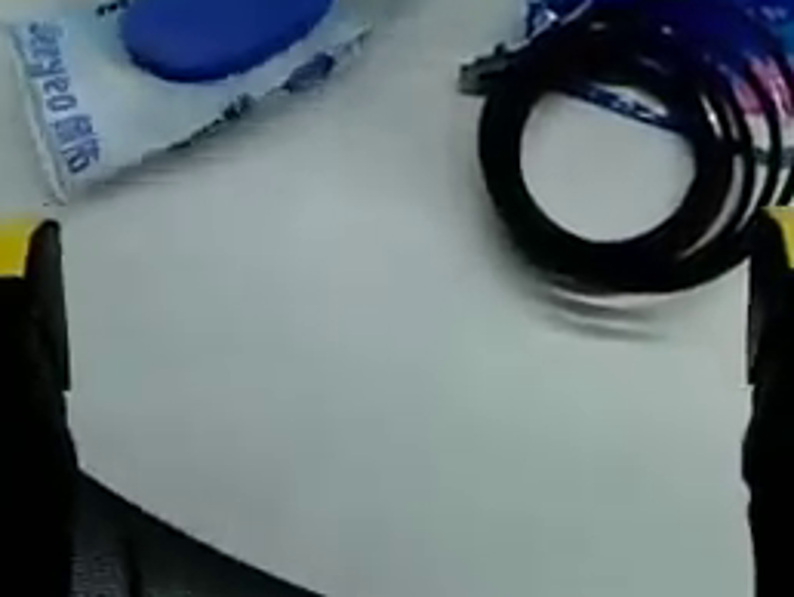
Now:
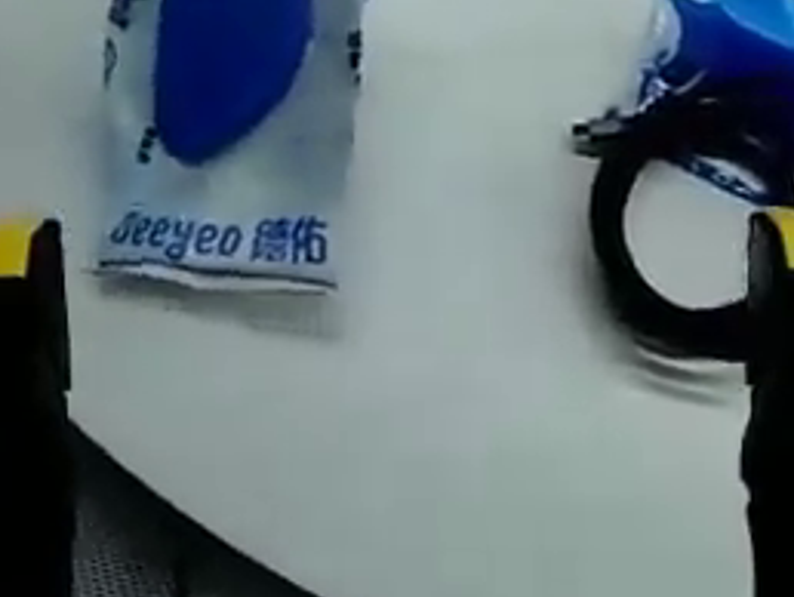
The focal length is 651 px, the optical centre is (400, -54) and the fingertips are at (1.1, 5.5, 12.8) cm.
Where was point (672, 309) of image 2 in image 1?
[579, 243]
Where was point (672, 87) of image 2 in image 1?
[560, 17]
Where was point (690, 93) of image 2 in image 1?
[579, 21]
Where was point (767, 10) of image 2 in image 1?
out of view
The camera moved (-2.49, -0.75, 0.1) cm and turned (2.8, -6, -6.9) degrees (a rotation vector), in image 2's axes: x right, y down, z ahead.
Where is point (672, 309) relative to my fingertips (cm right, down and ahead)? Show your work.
Match in image 1: (579, 243)
Lens distortion: too large to triangulate
Depth ≈ 17.6 cm
Right of the camera ≈ 8.9 cm
Down from the camera ≈ 12.0 cm
From the fingertips = (right, down, depth) - fingertips = (8.9, 12.0, 17.6) - (1.1, 5.5, 12.8) = (7.8, 6.5, 4.8) cm
Between the fingers? no
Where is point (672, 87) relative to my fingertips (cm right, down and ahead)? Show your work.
Match in image 1: (560, 17)
Lens distortion: too large to triangulate
Depth ≈ 24.4 cm
Right of the camera ≈ 11.1 cm
Down from the camera ≈ 5.8 cm
From the fingertips = (right, down, depth) - fingertips = (11.1, 5.8, 24.4) - (1.1, 5.5, 12.8) = (10.0, 0.3, 11.6) cm
Between the fingers? no
